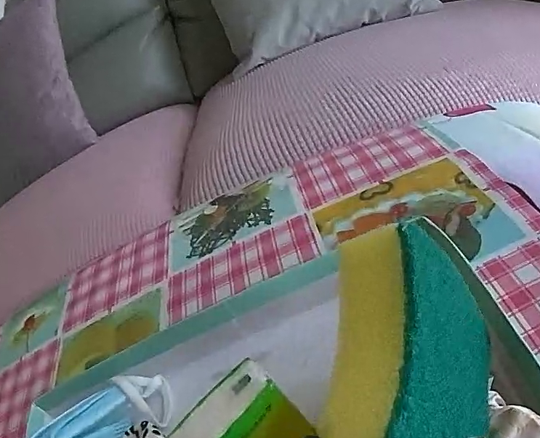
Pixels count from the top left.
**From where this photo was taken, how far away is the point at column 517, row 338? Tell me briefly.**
I'd estimate 15.8 cm.

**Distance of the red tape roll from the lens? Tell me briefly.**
I don't see the red tape roll anywhere in the frame.

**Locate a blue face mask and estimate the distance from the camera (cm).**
column 91, row 426, 20.9 cm

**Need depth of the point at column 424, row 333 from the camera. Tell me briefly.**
Around 11.8 cm.

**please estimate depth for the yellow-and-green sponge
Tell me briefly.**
The depth is 10.1 cm.

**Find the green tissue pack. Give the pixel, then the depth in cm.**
column 237, row 437, 13.7 cm

